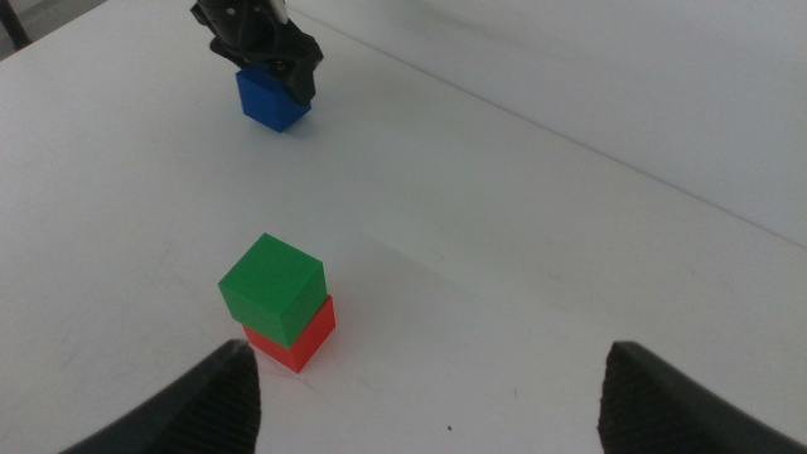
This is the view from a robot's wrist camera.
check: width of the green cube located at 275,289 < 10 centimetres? yes
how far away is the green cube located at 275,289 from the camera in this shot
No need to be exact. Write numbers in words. thirty-nine centimetres
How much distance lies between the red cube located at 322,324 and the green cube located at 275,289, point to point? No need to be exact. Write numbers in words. eight centimetres
